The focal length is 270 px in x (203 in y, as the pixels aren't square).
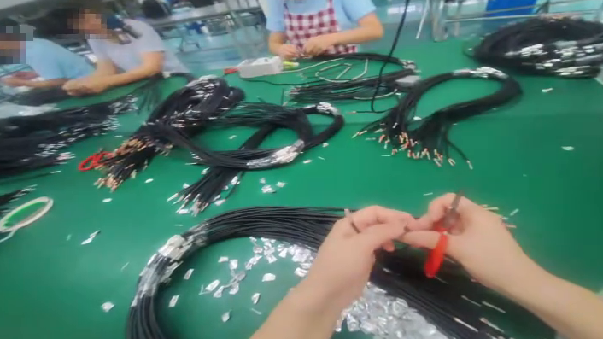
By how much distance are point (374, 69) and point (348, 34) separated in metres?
0.211

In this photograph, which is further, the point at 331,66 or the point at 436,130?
the point at 331,66

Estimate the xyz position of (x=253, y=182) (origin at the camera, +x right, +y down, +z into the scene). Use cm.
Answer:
(-9.2, 3.3, 53.9)

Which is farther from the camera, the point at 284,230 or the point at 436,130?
the point at 436,130

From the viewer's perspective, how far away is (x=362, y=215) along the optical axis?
0.256 meters

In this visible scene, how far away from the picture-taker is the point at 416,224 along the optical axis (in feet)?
0.839

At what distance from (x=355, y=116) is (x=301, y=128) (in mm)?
148

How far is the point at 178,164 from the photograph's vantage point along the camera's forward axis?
26.07 inches

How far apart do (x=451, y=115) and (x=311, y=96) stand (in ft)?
1.239

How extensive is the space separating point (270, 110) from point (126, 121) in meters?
0.554

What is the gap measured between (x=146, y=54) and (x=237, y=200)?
139.5 centimetres

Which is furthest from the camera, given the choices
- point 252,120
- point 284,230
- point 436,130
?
point 252,120

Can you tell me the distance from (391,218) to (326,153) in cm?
31.7

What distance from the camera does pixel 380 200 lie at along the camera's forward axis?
0.444 meters

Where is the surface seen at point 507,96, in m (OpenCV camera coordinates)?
(0.456, -0.213, 0.535)

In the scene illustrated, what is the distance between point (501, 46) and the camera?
2.189 feet

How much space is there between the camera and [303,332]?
8.92 inches

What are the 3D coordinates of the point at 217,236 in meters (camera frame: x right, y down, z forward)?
(-0.129, 0.135, 0.443)

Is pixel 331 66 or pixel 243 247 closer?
pixel 243 247

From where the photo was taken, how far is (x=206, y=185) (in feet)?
1.856

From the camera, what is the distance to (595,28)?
0.634 m

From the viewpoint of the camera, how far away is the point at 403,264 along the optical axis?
1.112 feet

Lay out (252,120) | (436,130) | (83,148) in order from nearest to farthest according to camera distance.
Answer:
(436,130), (252,120), (83,148)
